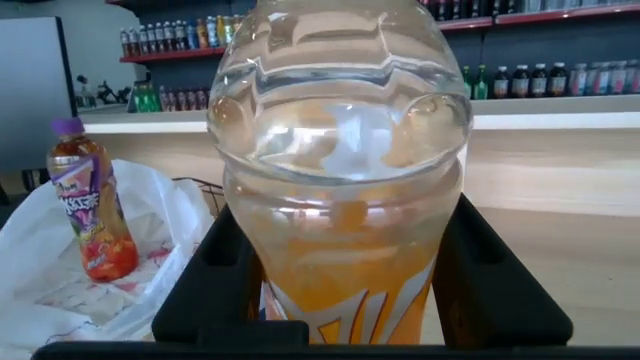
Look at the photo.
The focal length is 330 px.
camera depth of the bottle seen at (78, 161) = 38.7 cm
the bottle seen at (78, 161) end-to-end length = 21.7 cm
